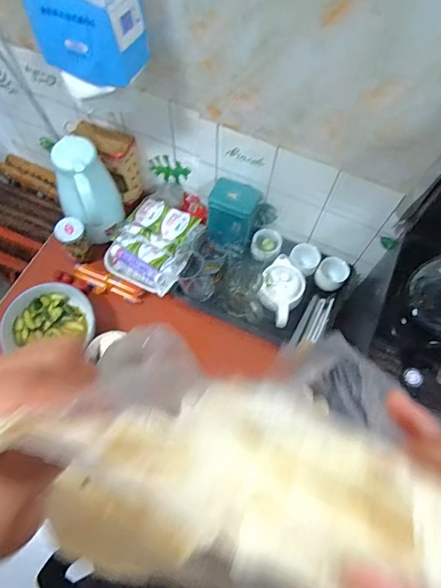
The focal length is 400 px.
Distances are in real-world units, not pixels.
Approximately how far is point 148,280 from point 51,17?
1.578 feet

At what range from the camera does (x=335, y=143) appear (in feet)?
2.181

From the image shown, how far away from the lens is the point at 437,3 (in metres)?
0.444

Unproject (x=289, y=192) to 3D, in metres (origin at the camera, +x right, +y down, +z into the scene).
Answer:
(0.140, -0.204, 0.810)

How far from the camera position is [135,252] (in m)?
0.920

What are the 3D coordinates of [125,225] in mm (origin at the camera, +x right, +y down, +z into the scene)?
(-217, -156, 920)

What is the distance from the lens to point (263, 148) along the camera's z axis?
0.750 meters

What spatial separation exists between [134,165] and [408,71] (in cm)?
59.3

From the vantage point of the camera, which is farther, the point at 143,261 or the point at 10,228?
the point at 10,228

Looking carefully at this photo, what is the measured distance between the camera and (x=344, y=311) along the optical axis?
99.7 cm

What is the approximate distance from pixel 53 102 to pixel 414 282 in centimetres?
83.4

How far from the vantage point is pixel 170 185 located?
0.968 m

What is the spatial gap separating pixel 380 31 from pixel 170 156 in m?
0.494

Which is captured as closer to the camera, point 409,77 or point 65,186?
point 409,77

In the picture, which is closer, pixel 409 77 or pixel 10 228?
pixel 409 77

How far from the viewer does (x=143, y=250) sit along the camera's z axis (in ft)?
3.003

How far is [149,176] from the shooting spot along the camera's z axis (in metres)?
0.968

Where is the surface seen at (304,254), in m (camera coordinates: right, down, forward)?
(0.191, -0.089, 0.910)

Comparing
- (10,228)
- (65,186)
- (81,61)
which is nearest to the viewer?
(81,61)

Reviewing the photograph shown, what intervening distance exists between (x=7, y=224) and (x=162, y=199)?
19.97 inches

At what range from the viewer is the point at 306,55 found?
22.35 inches

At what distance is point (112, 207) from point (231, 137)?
32.0cm

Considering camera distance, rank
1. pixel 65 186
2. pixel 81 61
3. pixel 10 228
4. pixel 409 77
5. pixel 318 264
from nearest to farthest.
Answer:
pixel 409 77 → pixel 81 61 → pixel 65 186 → pixel 318 264 → pixel 10 228
